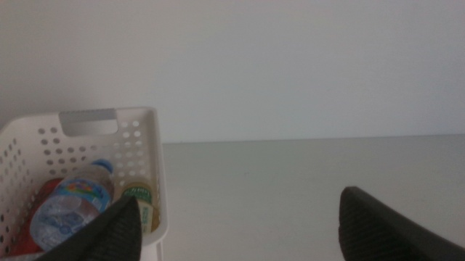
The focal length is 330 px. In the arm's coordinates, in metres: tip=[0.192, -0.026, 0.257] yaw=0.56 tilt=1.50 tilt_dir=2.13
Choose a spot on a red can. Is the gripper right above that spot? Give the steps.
Red can: pixel (38, 197)
Spot straight below the gripper: below the picture
Offset right in the picture ≈ -0.254 m
Offset up in the picture ≈ 0.271 m
Picture right, in the arm's axes = (cos(yaw), sin(yaw)) = (cos(0.56), sin(0.56)) = (0.847, 0.531)
Picture up, in the arm's axes = (-sin(yaw), cos(yaw)) = (-0.531, 0.847)
Move = offset right × picture right + offset up × picture up = -0.254 × (0.847, 0.531) + 0.271 × (-0.531, 0.847) = (-0.359, 0.095) m
New position = tip + move = (0.192, -0.026) + (-0.359, 0.095) = (-0.167, 0.069) m
Distance to move = √((-0.359)² + 0.095²) = 0.371 m
Lined up (within 0.02 m)? 0.371 ≥ 0.02, so no
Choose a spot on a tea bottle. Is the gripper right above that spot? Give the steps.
Tea bottle: pixel (144, 198)
Spot straight below the gripper: below the picture
Offset right in the picture ≈ -0.114 m
Offset up in the picture ≈ 0.274 m
Picture right, in the arm's axes = (cos(yaw), sin(yaw)) = (cos(0.56), sin(0.56)) = (0.847, 0.531)
Picture up, in the arm's axes = (-sin(yaw), cos(yaw)) = (-0.531, 0.847)
Move = offset right × picture right + offset up × picture up = -0.114 × (0.847, 0.531) + 0.274 × (-0.531, 0.847) = (-0.242, 0.172) m
New position = tip + move = (0.192, -0.026) + (-0.242, 0.172) = (-0.050, 0.146) m
Distance to move = √((-0.242)² + 0.172²) = 0.297 m
Lined up (within 0.02 m)? 0.297 ≥ 0.02, so no
